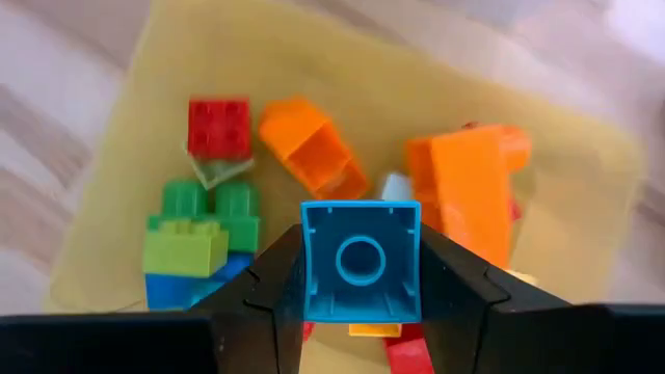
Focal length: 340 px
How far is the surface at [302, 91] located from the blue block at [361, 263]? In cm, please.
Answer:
16.1 cm
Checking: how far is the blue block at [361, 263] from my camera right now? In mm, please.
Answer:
96 mm
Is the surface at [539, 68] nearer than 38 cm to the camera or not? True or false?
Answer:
True
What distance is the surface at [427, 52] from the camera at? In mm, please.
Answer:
234 mm
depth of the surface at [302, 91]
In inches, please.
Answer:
9.1 in
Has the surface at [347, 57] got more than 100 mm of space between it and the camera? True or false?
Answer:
True
